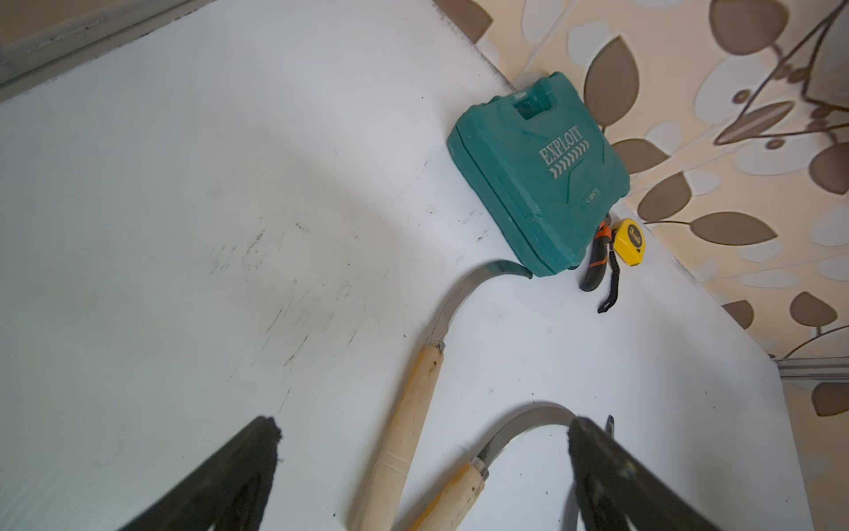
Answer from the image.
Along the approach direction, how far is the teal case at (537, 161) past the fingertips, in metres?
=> 0.276
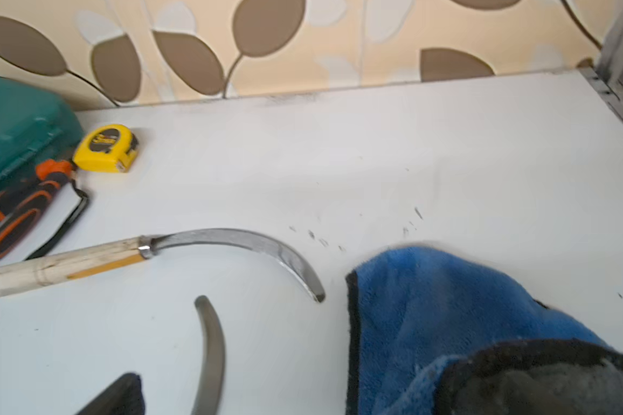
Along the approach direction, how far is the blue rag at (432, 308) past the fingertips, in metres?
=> 0.137
